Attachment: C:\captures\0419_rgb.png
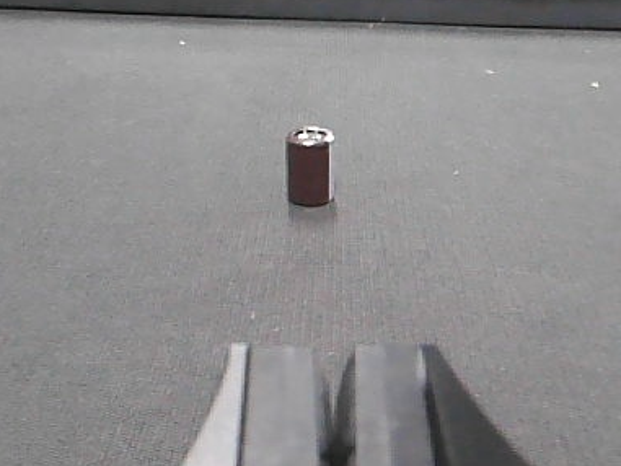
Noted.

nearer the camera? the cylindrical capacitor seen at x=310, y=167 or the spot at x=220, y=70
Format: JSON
{"value": "cylindrical capacitor seen at x=310, y=167"}
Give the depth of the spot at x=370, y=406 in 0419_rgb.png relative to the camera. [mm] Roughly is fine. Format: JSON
{"value_mm": 99}
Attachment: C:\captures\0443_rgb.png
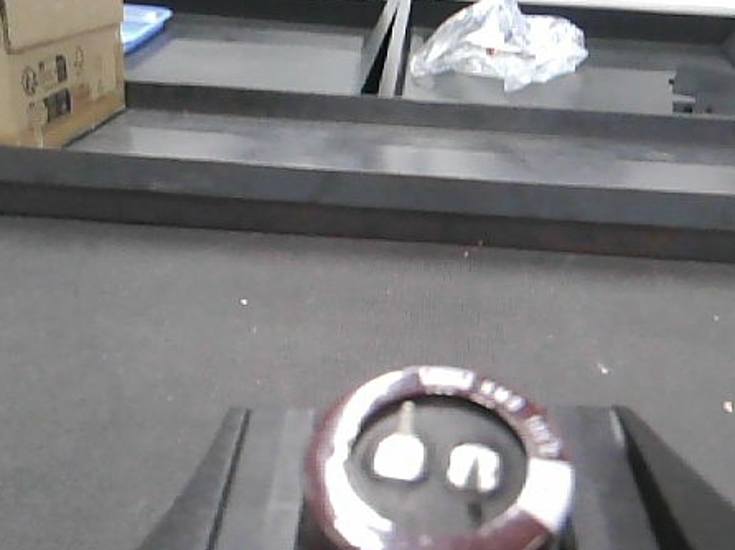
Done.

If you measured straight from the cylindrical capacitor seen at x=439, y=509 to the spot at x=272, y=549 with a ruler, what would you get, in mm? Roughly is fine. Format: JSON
{"value_mm": 17}
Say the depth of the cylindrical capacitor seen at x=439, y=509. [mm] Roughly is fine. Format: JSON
{"value_mm": 86}
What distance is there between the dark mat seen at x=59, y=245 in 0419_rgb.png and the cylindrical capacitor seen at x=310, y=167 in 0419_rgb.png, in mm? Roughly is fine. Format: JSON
{"value_mm": 153}
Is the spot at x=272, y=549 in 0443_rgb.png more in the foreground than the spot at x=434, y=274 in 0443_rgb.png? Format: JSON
{"value": true}
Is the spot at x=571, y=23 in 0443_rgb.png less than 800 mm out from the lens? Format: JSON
{"value": false}
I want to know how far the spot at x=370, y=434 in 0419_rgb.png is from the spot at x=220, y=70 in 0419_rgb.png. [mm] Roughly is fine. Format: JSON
{"value_mm": 686}
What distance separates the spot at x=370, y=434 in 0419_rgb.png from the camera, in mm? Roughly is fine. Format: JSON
{"value_mm": 94}
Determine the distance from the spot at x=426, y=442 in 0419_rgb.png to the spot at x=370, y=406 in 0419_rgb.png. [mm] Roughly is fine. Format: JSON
{"value_mm": 9}
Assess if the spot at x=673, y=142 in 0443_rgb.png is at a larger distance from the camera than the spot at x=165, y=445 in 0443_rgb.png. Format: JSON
{"value": true}
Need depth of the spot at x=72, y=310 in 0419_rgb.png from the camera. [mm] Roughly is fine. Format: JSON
{"value_mm": 394}
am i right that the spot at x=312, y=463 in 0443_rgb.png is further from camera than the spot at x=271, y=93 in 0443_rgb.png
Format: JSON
{"value": false}
